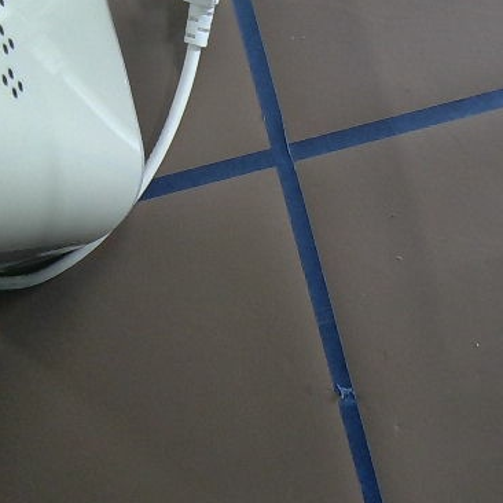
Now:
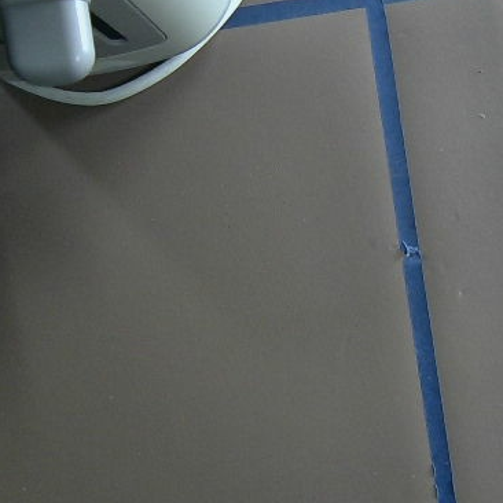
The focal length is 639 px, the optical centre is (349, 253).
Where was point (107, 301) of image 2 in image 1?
[58, 472]
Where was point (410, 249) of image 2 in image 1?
[344, 391]
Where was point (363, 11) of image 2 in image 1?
[274, 170]
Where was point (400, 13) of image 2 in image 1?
[310, 168]
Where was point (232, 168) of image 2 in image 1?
[164, 332]
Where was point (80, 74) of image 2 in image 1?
out of view
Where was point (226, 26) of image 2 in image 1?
[141, 199]
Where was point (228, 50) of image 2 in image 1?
[148, 220]
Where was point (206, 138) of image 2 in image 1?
[136, 306]
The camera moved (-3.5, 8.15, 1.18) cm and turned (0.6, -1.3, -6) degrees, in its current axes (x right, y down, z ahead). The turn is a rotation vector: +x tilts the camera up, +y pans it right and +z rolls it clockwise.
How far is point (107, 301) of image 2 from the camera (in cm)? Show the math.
Same point in image 1: (58, 472)
Lens distortion: small
Without the rotation = (58, 472) rotated by (-0.6, 1.3, 6) degrees = (53, 446)
Disparity in y = 446 - 301 = 145 px
Pixels from centre = 446 - 253 = 193 px
Depth = (focal length * move down - pixels from centre * move ahead) / disparity = (639 * 8.15 - 193 * 1.18) / 145 = (5207.85 - 227.74) / 145 = 4980.11 / 145 = 34.3 cm
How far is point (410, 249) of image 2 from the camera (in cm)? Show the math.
Same point in image 1: (344, 391)
Lens distortion: small
Without the rotation = (344, 391) rotated by (-0.6, 1.3, 6) degrees = (344, 397)
Disparity in y = 397 - 249 = 148 px
Pixels from centre = 397 - 253 = 144 px
Depth = (focal length * move down - pixels from centre * move ahead) / disparity = (639 * 8.15 - 144 * 1.18) / 148 = (5207.85 - 169.92) / 148 = 5037.93 / 148 = 34.0 cm
